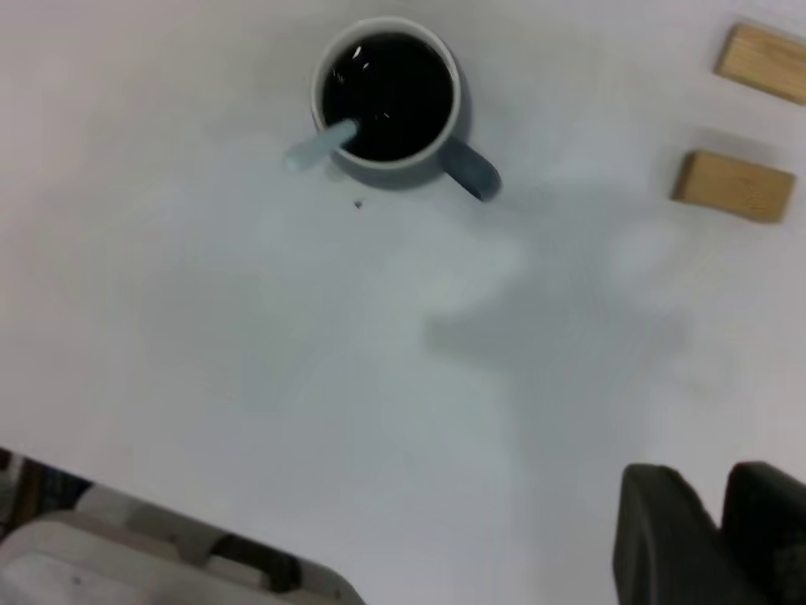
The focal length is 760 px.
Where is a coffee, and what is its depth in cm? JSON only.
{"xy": [391, 95], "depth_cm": 43.9}
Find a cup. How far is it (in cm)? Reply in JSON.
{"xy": [470, 167], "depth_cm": 40.9}
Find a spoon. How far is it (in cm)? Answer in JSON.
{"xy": [317, 145], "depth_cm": 42.0}
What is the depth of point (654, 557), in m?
0.096
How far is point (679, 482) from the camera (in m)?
0.116
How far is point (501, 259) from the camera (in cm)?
50.4
